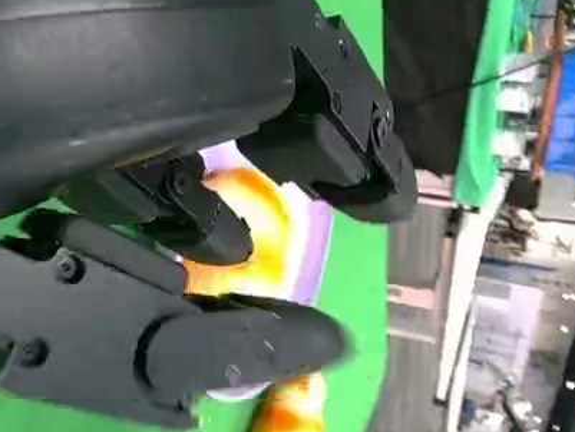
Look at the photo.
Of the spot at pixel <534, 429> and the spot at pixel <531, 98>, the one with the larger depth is the spot at pixel <534, 429>.
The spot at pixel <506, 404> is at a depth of 2.5 m.
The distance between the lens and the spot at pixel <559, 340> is 6.4 m.
